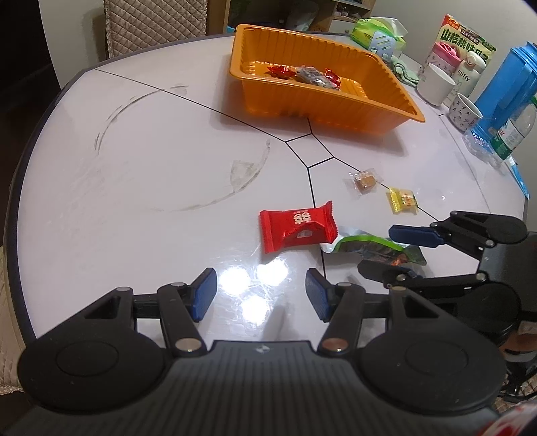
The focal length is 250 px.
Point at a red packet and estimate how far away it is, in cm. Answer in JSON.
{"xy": [296, 230], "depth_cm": 20.6}
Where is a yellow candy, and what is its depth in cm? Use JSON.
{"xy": [402, 200], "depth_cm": 27.0}
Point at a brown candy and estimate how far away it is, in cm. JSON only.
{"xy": [363, 179], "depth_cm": 27.2}
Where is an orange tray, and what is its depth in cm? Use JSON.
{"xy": [385, 111], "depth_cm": 28.5}
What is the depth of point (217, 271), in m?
0.21
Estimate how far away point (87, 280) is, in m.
0.18
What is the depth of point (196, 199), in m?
0.24
